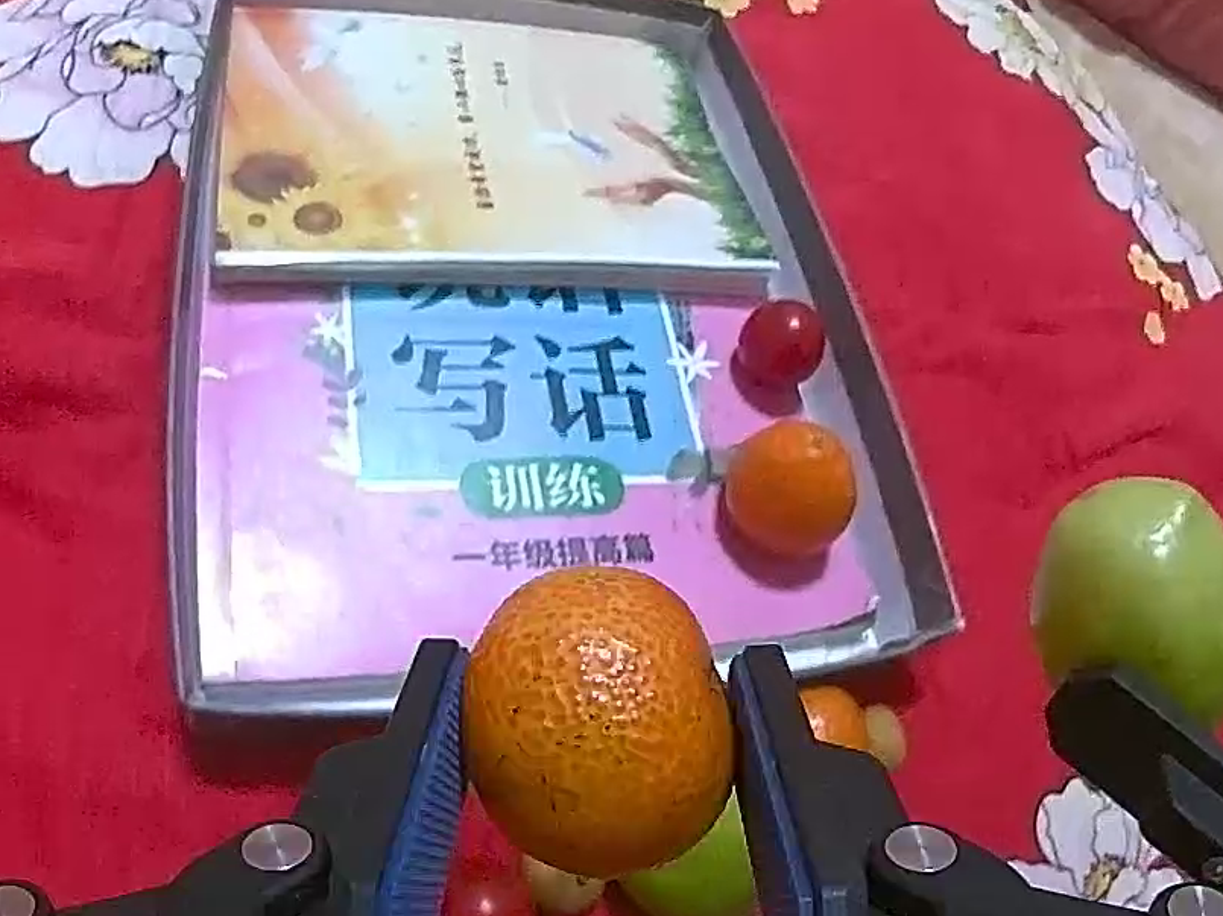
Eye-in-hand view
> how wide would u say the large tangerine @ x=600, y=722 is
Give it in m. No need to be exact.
0.03 metres
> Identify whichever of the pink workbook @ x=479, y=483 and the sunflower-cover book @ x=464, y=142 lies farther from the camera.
The sunflower-cover book
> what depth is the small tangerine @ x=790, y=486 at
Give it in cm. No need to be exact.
28 centimetres
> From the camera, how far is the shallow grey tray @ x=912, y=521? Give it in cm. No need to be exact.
30 centimetres
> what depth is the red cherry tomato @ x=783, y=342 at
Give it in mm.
318 millimetres
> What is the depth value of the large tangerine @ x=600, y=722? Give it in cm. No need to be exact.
10 centimetres
